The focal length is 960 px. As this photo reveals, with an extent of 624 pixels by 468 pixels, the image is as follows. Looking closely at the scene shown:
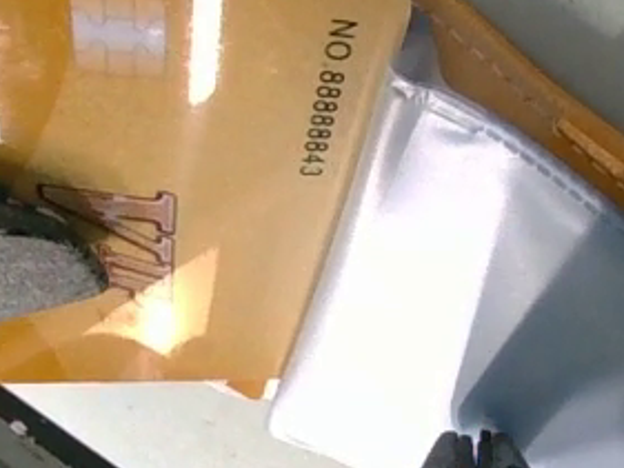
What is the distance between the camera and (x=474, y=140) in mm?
105

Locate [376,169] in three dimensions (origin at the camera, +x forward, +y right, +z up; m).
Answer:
(0.116, 0.008, 0.008)

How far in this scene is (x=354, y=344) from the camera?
14.2 centimetres

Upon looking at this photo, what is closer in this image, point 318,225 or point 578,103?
point 578,103

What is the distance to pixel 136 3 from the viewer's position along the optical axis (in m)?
0.10

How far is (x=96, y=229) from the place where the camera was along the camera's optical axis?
0.403 ft

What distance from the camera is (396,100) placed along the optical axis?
108 millimetres

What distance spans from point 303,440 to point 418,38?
86 millimetres

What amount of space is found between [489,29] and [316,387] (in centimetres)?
7.2

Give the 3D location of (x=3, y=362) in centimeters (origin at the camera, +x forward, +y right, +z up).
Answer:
(14.0, -4.2, -1.8)

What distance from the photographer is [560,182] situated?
10.3 cm

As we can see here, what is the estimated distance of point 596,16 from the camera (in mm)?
94

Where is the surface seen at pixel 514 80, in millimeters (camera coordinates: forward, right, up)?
(102, 22, 16)

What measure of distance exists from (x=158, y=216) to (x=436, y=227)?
3.4cm

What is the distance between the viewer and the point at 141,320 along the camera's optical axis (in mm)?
137

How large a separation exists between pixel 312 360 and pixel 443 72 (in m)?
0.06

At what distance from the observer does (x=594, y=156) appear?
0.10 m

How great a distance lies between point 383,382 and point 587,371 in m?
0.04

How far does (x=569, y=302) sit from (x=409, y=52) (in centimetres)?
3.5
